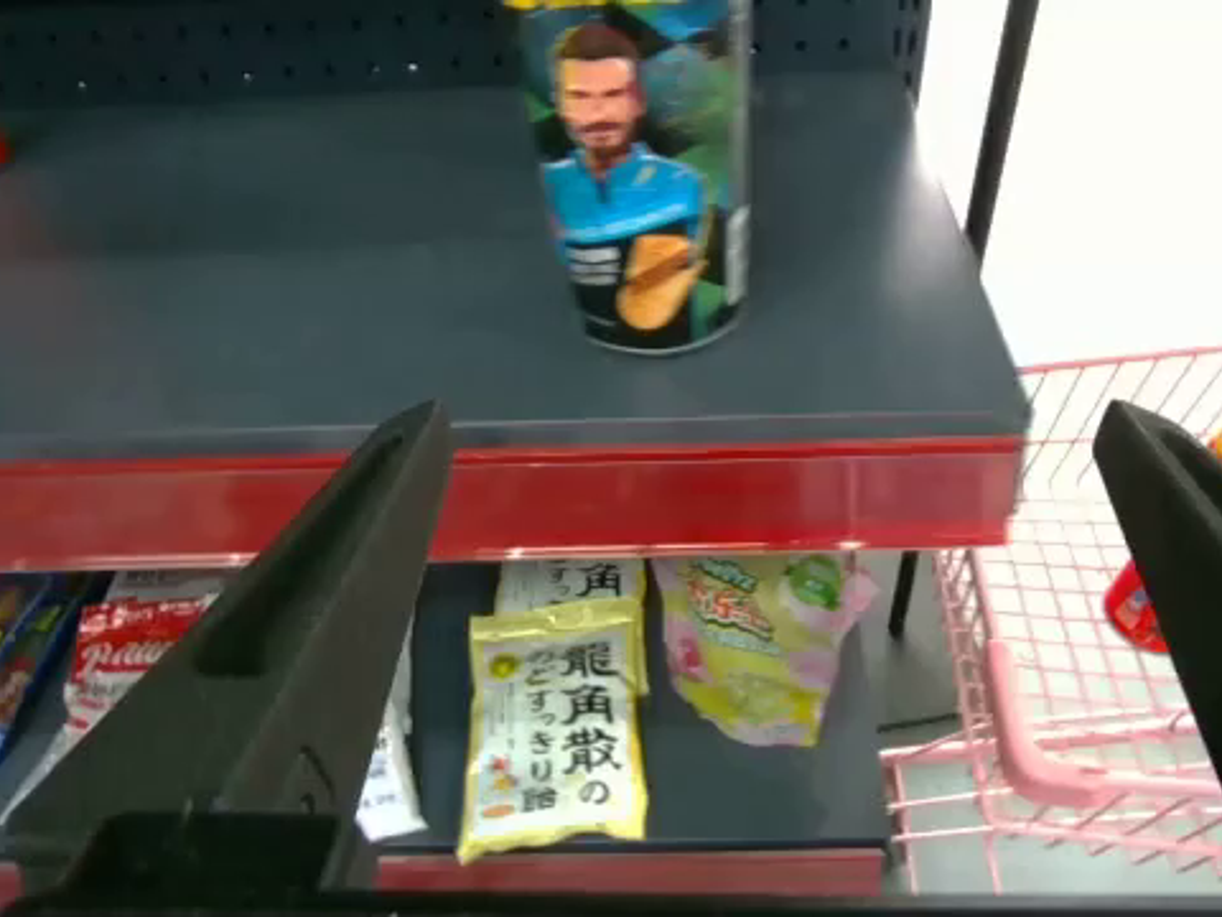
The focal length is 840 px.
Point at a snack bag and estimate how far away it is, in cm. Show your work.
Pixel: (551, 773)
Edges: (541, 611), (553, 842)
Size in pixels = √((553 - 541)² + (842 - 611)²) = 231 px
Real size ≈ 16.0 cm
Distance from the camera = focal length × real size / size in pixels = 840 × 16.0 / 231 = 58.2 cm
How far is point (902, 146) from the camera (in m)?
0.372
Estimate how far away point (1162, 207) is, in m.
1.929
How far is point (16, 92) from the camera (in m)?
0.462
